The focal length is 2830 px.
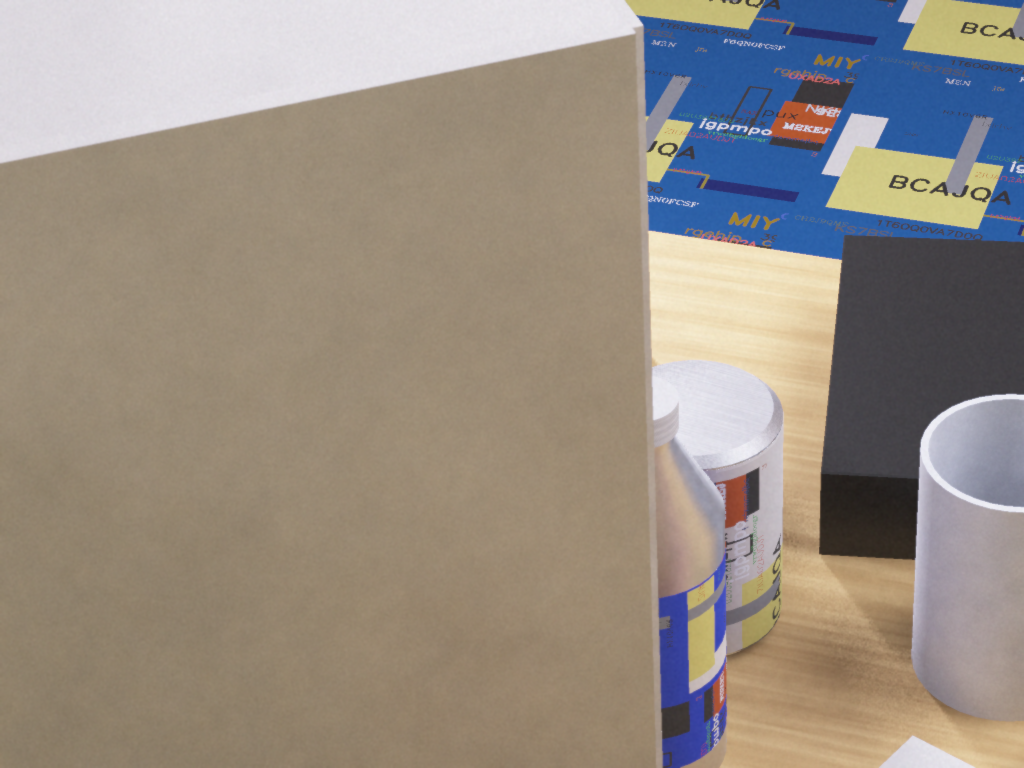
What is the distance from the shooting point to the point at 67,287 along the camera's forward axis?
0.727 m

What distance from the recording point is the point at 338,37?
29.31 inches

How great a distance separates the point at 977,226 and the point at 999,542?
153.9cm

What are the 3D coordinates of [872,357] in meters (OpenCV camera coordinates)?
(0.165, -0.012, 1.295)

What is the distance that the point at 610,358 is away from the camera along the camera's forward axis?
2.609ft

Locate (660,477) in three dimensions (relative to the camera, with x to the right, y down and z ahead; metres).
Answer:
(0.056, 0.035, 1.063)

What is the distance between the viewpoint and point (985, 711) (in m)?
1.164

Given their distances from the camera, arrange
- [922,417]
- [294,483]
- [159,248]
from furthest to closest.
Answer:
[922,417]
[294,483]
[159,248]

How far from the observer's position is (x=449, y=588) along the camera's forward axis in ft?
2.704

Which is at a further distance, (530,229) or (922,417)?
(922,417)

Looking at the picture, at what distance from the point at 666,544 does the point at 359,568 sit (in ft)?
0.906

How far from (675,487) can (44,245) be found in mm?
399

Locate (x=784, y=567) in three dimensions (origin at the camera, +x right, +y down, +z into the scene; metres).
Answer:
(0.121, 0.081, 1.251)

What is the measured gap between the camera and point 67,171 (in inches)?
27.87

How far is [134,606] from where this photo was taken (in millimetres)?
792

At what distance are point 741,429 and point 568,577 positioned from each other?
1.075 ft

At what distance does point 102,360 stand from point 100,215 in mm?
44

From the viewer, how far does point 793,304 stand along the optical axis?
141.5 centimetres

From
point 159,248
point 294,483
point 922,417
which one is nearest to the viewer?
point 159,248

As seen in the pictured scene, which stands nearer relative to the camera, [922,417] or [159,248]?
[159,248]

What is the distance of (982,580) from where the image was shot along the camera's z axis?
1.125 metres

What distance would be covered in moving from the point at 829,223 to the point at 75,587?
190.9cm

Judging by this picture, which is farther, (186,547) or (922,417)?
(922,417)
